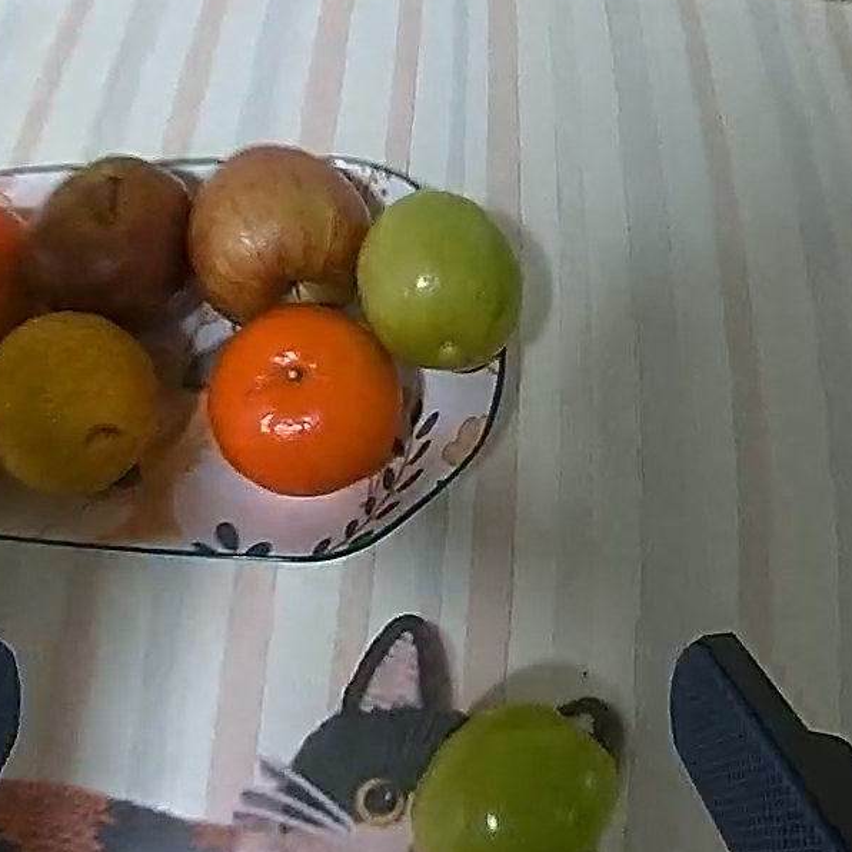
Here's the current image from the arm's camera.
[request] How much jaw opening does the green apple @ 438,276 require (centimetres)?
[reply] 5.1 cm
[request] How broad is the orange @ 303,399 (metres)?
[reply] 0.061 m
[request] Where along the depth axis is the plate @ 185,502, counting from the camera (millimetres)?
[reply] 305 mm
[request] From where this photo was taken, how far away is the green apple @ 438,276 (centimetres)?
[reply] 26.7 cm
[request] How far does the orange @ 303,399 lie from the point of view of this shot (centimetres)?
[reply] 26.9 cm
